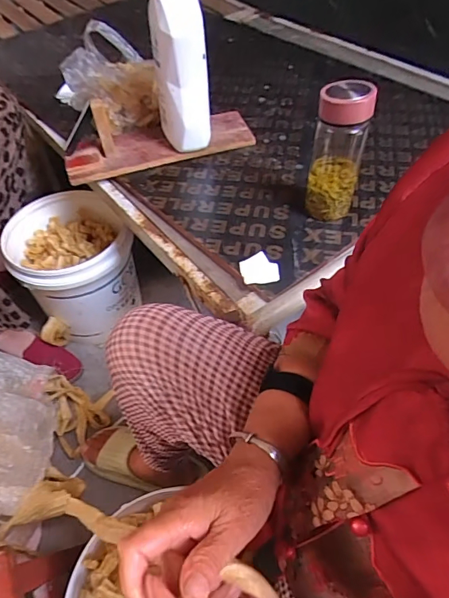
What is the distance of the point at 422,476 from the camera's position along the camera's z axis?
0.248 meters

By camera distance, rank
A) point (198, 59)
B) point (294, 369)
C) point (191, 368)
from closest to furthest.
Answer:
point (294, 369) → point (191, 368) → point (198, 59)

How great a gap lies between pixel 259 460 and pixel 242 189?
0.530 metres

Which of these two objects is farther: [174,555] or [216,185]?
[216,185]

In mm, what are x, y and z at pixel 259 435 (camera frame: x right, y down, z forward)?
(28, 110, 339)

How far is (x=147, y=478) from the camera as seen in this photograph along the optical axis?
0.734 metres

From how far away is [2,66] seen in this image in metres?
1.107

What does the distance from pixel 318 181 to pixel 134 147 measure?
37.3 centimetres

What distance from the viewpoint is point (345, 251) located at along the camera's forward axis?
63.3 cm

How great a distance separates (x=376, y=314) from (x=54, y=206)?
885 mm

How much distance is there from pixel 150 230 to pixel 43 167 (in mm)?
674

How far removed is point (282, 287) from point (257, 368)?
164 mm

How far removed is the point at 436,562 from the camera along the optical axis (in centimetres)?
23.5

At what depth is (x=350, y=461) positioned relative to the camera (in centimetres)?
26.8

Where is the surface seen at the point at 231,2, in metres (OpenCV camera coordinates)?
(0.021, -0.970, 1.455)

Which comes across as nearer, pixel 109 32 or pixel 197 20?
pixel 197 20

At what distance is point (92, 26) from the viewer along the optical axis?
91.5 cm

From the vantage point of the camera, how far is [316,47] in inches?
46.92

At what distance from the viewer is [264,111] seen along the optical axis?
94.5cm

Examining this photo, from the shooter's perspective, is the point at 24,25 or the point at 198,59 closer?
the point at 198,59

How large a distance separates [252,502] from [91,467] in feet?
1.998

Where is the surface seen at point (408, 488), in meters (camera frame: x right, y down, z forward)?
(0.109, 0.113, 0.253)

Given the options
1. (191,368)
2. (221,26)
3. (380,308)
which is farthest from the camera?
(221,26)
